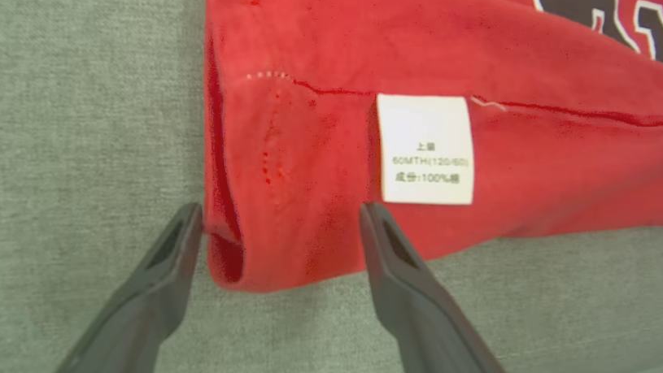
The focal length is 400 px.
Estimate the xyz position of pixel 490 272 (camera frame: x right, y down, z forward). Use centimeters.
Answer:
(5.4, 3.0, 14.7)

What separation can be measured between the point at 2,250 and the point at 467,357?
0.10m

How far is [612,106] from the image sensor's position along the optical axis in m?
0.15

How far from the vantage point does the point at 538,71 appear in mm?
140

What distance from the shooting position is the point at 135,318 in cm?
6.7

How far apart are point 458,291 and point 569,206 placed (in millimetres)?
47

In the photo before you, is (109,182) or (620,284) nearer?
(109,182)

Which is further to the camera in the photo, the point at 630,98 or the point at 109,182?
the point at 630,98

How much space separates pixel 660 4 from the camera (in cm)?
17.5

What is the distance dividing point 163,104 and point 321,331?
81 mm

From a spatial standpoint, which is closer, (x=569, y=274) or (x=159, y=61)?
(x=159, y=61)

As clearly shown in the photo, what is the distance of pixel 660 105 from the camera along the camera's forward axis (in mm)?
157

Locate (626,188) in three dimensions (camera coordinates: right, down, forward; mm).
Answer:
(103, 1, 151)

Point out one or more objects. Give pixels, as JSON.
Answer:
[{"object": "white label", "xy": [426, 149]}]

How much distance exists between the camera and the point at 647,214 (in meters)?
0.16

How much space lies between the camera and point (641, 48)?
0.17m

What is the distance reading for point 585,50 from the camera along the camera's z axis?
146 mm

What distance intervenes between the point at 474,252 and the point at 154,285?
0.11 m
